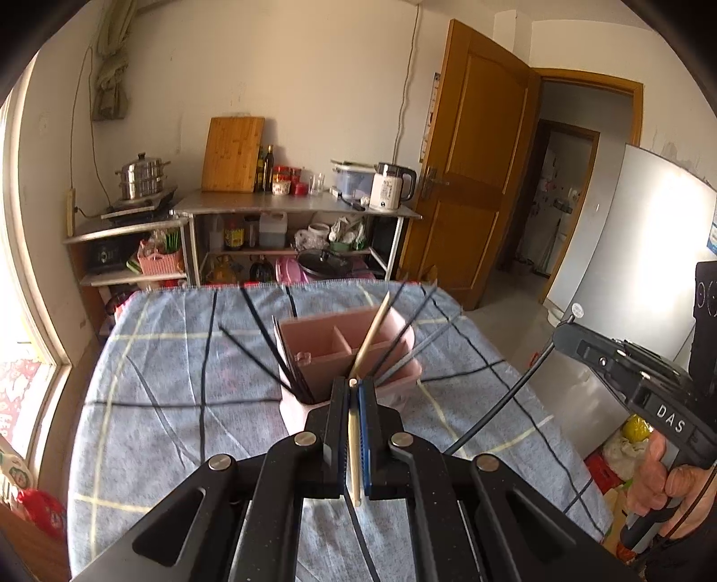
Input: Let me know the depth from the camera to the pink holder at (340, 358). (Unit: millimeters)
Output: 286
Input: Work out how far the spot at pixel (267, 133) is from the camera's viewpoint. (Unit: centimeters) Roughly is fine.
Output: 124
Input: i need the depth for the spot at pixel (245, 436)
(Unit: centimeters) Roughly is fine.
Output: 30
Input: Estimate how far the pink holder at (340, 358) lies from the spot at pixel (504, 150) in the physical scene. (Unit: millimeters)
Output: 1742
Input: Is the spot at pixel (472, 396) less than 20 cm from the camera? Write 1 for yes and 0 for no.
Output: 0
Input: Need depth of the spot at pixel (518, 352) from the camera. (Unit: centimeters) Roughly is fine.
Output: 173
